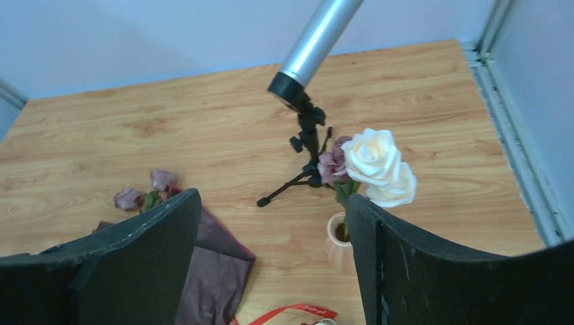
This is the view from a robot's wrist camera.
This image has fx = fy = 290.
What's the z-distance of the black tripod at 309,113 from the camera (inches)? 12.4 in
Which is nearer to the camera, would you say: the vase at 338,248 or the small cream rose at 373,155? the small cream rose
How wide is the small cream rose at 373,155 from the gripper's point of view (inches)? 1.7 in
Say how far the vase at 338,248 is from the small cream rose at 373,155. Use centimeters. 15.1 cm
